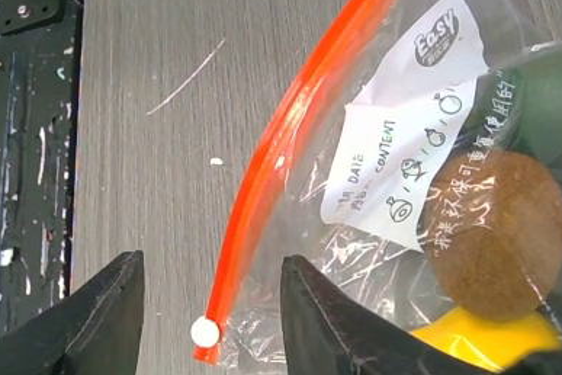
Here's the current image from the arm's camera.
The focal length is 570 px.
(1) To push the white slider at pixel (202, 335) away from the white label at pixel (408, 134), which side of the white slider at pixel (202, 335) does my hand go on, right or left, from the camera's view?
Solution: right
(2) Split the photo with one vertical cut so the white label at pixel (408, 134) and the white slider at pixel (202, 335) land in different parts: is the white label at pixel (408, 134) in the right or left part?
Solution: right
